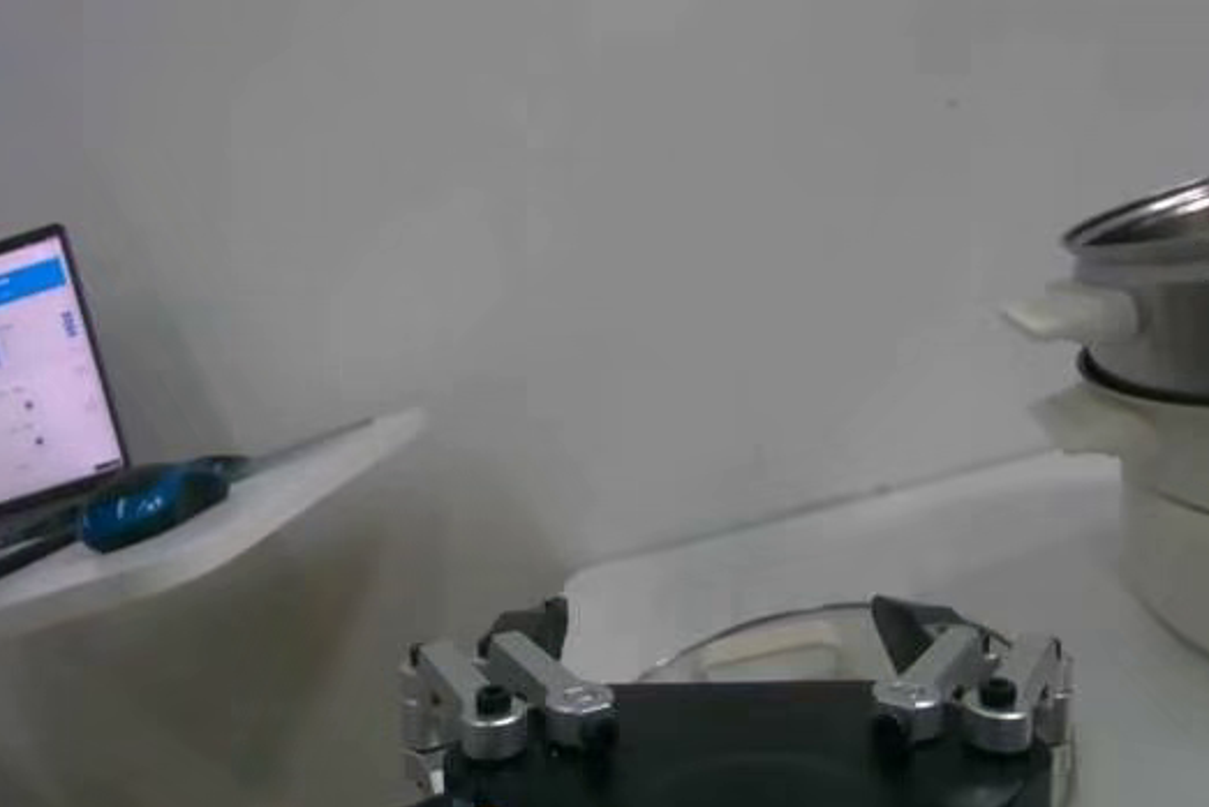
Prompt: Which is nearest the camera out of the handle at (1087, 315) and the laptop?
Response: handle

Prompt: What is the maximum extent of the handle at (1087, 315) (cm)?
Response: 6.9

